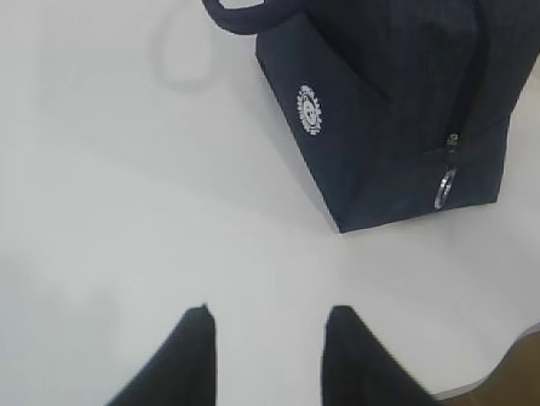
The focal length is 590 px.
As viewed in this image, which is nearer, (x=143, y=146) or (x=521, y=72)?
(x=521, y=72)

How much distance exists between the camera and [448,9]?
0.322 metres

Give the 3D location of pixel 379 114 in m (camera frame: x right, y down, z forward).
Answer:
(0.065, -0.053, 0.357)

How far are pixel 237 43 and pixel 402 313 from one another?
0.304 metres

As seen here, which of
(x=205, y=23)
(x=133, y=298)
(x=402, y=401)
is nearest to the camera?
(x=402, y=401)

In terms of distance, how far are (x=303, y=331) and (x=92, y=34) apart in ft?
1.190

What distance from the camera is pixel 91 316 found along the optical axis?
0.409 metres

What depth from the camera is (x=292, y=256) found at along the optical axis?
0.436 m

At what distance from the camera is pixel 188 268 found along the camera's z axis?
430 mm

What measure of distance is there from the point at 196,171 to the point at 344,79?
6.37 inches

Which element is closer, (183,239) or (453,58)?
(453,58)

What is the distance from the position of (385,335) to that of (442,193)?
106 millimetres

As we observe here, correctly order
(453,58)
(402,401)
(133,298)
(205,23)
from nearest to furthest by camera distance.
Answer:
(402,401) → (453,58) → (133,298) → (205,23)

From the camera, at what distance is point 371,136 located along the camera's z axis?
37.1cm

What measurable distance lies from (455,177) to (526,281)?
9.0 cm

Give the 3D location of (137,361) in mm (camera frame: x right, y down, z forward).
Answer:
(-87, 104, 391)

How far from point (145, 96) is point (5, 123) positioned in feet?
0.399

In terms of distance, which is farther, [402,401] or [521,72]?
[521,72]

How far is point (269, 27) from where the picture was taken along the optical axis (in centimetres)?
37.1

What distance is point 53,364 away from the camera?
0.390 meters

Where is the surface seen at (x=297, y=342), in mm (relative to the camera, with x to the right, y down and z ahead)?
(18, 93, 399)

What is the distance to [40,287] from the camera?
42.1 cm

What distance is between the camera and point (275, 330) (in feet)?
1.324
